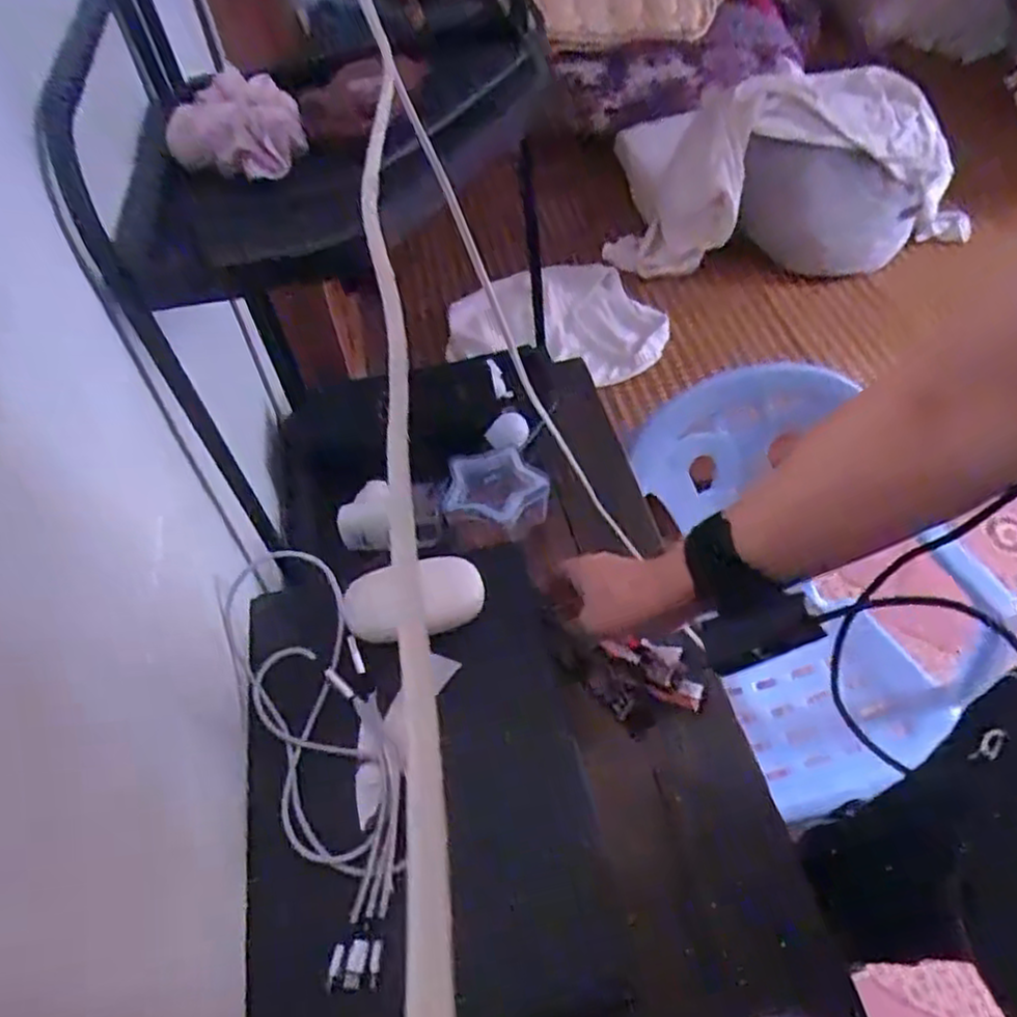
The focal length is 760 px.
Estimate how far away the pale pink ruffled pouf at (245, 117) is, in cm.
48.7
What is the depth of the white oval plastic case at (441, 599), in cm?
53.6
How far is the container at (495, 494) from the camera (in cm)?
60.0
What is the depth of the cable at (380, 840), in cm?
47.1
